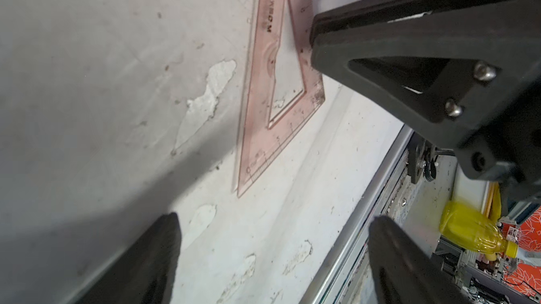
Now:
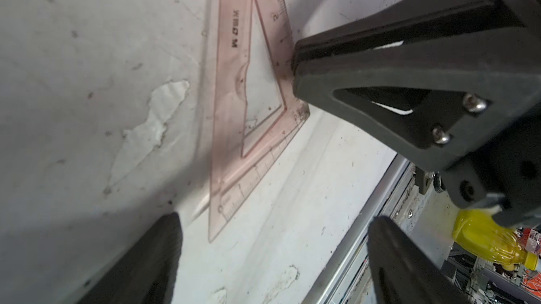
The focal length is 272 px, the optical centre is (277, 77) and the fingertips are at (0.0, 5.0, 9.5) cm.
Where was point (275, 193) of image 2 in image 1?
[296, 169]
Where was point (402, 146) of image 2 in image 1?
[414, 121]
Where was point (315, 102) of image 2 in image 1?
[331, 74]
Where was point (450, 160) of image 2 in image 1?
[463, 133]
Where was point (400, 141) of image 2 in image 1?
[413, 115]
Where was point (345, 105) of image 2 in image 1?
[359, 77]
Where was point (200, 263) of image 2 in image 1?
[236, 226]
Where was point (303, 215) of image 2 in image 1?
[316, 193]
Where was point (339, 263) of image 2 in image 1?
[344, 245]
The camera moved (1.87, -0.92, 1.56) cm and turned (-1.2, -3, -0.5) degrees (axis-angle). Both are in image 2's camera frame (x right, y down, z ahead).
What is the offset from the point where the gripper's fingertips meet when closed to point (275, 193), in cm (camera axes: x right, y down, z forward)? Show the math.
In image 1: (296, 169)
Lens distortion: small
With the camera's turn undone = (296, 169) rotated by (1.2, 3, 0.5) degrees = (309, 163)
Disparity in x = 309 - 275 = 34 px
Pixels from centre = 309 - 277 = 32 px
Depth = (focal length * move right - pixels from centre * move ahead) / disparity = (272 * 1.87 - 32 * 1.56) / 34 = (508.64 - 49.92) / 34 = 458.72 / 34 = 13.5 cm
Right of the camera: about -0.1 cm
Down from the camera: about 5.4 cm
Offset = (right, down, depth) - fingertips = (-0.1, 5.4, 13.5) - (0.0, 5.0, 9.5) = (-0.1, 0.4, 4.0) cm
Between the fingers? no
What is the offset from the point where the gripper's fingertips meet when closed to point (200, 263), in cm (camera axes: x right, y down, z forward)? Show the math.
In image 1: (236, 226)
Lens distortion: small
With the camera's turn undone = (236, 226) rotated by (1.2, 3, 0.5) degrees = (250, 217)
Disparity in x = 250 - 200 = 50 px
Pixels from centre = 250 - 277 = -27 px
Depth = (focal length * move right - pixels from centre * move ahead) / disparity = (272 * 1.87 - (-27) * 1.56) / 50 = (508.64 - (-42.12)) / 50 = 550.76 / 50 = 11.0 cm
Right of the camera: about -3.1 cm
Down from the camera: about 7.1 cm
Offset = (right, down, depth) - fingertips = (-3.1, 7.1, 11.0) - (0.0, 5.0, 9.5) = (-3.1, 2.1, 1.5) cm
Between the fingers? no
